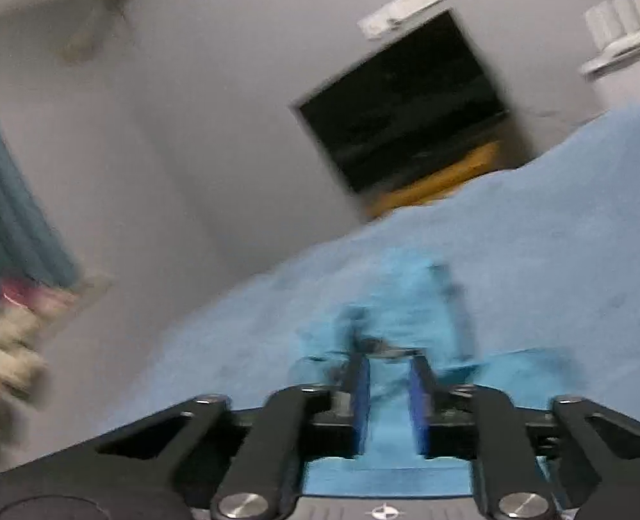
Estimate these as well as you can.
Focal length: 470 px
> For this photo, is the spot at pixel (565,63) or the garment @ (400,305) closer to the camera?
The garment @ (400,305).
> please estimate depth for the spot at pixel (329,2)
1.79m.
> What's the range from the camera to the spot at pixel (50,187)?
2.34m.
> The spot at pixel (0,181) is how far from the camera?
2.21m.
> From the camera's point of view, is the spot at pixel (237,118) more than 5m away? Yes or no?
No.
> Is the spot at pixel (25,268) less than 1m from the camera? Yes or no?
No.
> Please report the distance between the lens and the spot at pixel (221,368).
1.04m.
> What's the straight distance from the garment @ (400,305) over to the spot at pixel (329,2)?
1.58m.
